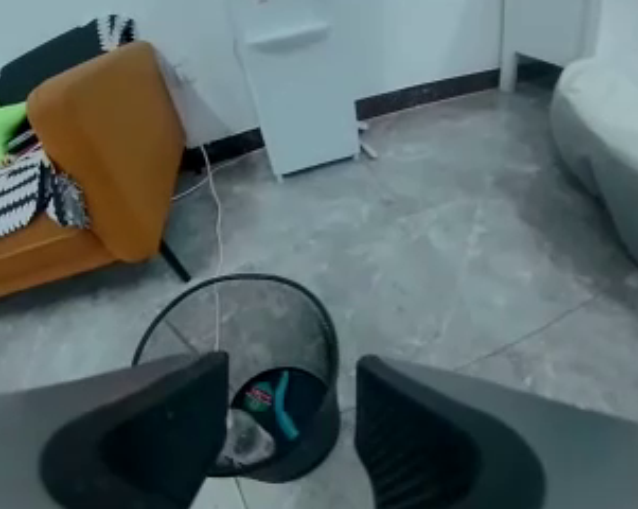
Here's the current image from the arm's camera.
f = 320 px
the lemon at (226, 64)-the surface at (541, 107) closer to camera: Not in view
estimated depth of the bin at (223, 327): 17.4 inches
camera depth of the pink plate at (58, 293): Not found
